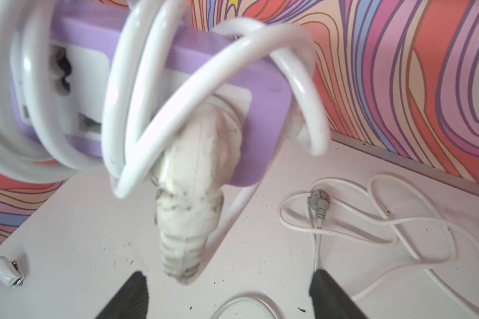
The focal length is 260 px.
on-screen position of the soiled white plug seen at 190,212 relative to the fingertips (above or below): above
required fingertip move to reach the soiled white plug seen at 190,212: 1.1 cm left, 3.6 cm up, 0.4 cm back
